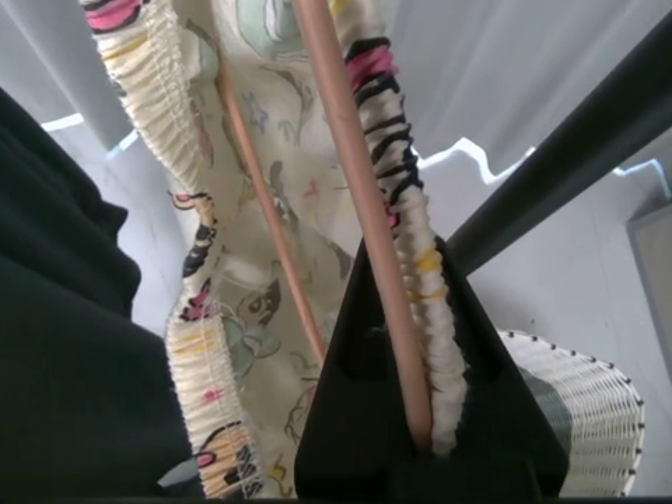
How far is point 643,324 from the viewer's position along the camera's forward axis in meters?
1.183

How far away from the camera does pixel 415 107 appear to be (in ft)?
3.534

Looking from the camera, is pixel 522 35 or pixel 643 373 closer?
pixel 522 35

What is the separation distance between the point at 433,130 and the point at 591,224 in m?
0.552

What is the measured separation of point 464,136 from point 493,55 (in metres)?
0.318

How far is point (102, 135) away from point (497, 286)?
3.437ft

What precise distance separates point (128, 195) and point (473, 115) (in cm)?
86.3

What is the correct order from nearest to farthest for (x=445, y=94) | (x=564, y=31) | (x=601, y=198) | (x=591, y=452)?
(x=591, y=452)
(x=564, y=31)
(x=445, y=94)
(x=601, y=198)

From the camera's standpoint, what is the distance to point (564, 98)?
40.23 inches

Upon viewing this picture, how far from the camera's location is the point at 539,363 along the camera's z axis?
2.363ft

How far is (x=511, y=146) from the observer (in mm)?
1197

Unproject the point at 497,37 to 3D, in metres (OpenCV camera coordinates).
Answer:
(0.311, -0.414, 0.846)

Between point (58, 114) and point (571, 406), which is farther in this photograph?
point (58, 114)

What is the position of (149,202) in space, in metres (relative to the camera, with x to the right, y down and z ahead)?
(-0.445, -0.120, 1.106)

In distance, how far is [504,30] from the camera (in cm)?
82.7

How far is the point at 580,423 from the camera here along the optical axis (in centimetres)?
72.9

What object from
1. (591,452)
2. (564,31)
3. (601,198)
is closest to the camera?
(591,452)

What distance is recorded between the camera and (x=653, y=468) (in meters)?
1.052

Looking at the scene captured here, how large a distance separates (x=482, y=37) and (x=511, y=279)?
62.2 centimetres

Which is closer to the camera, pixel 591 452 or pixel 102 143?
pixel 591 452

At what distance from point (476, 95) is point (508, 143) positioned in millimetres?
230

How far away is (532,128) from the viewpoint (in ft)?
3.672

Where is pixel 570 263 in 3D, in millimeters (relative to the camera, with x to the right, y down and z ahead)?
(656, 33, 1222)
